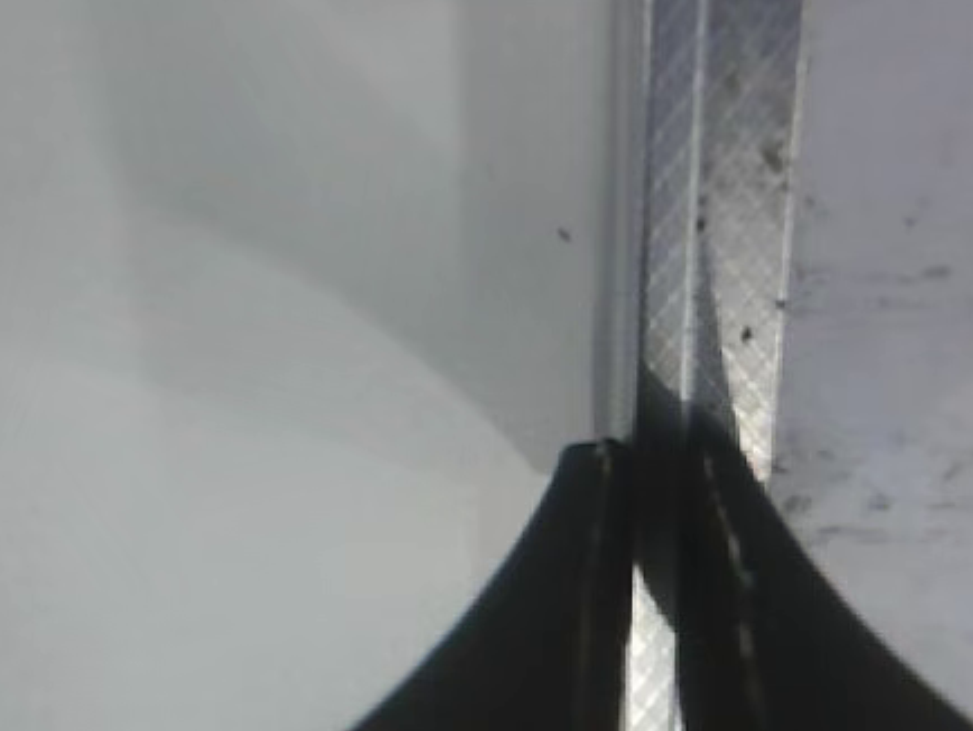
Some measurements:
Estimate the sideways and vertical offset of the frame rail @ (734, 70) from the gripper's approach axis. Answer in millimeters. Right by 9 millimeters; up by 46 millimeters
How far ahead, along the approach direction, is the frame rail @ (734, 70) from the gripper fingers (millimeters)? About 21 millimeters
